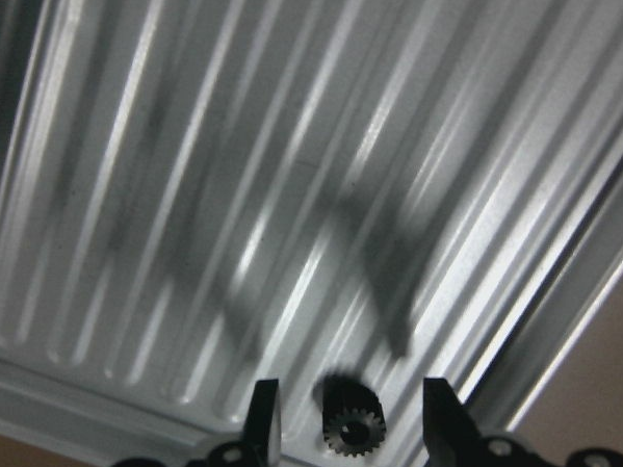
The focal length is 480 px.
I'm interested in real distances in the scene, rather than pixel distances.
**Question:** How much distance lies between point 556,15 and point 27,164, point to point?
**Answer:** About 6.3 inches.

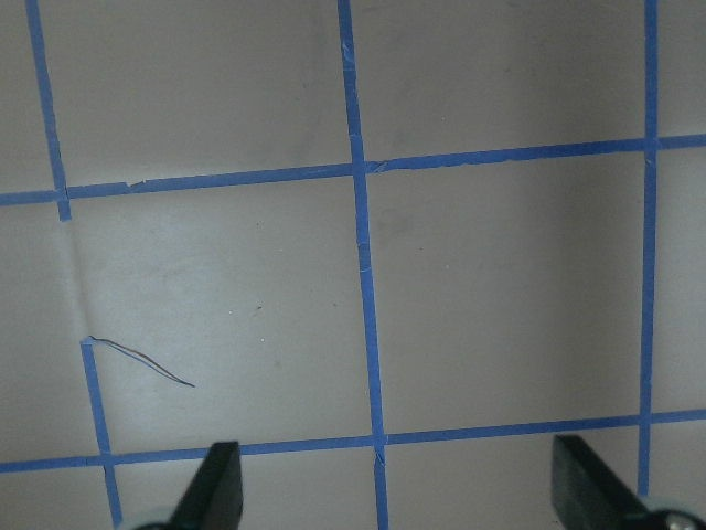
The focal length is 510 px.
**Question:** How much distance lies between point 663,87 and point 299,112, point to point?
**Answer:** About 11.5 inches.

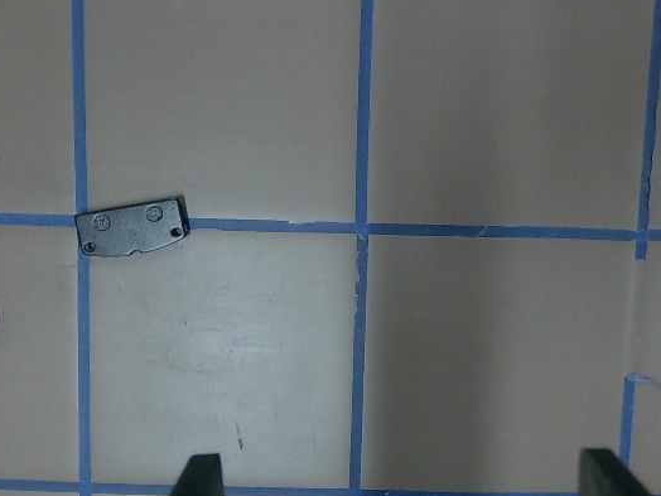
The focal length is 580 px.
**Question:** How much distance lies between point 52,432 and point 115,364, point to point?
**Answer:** About 3.4 inches.

